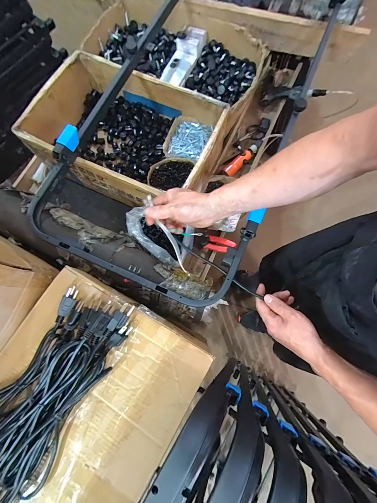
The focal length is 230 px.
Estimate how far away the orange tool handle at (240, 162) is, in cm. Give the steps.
Endpoints: (225, 175), (256, 145)
True size ≈ 15.2 cm
Size in the image = √((256 - 225)² + (175 - 145)²) = 43 px
Depth = focal length × true size / size in the image = 230 × 15.2 / 43 = 81.3 cm
